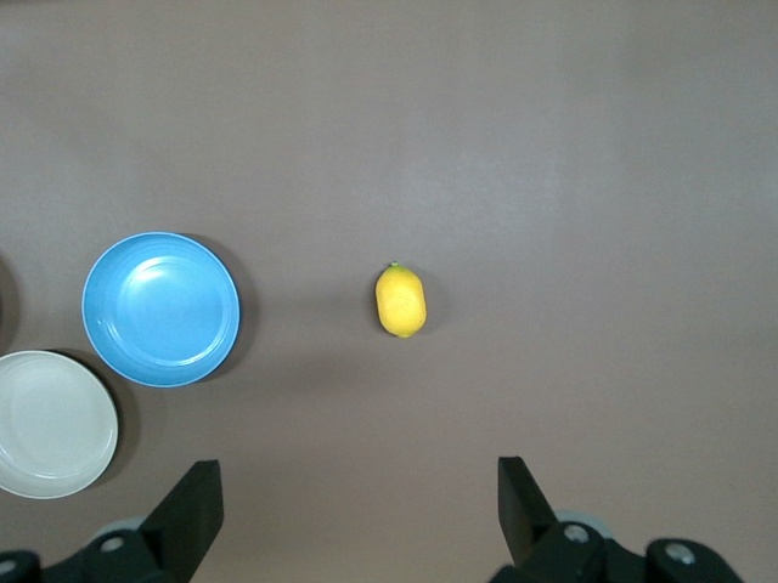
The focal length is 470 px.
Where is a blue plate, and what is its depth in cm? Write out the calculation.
Pixel: (161, 306)
Endpoints: (82, 309), (238, 309)
Apparent span = 238 - 82 = 156 px
Real span ≈ 19.5 cm
Distance = focal length * real span / apparent span = 470 * 19.5 / 156 = 58.8 cm
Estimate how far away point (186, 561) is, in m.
0.124
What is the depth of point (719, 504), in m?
0.647
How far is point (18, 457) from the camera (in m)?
0.622
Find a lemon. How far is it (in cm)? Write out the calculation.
Pixel: (398, 288)
Endpoints: (395, 262), (405, 337)
Apparent span = sqrt((405 - 395)^2 + (337 - 262)^2) = 76 px
Real span ≈ 9.3 cm
Distance = focal length * real span / apparent span = 470 * 9.3 / 76 = 57.5 cm
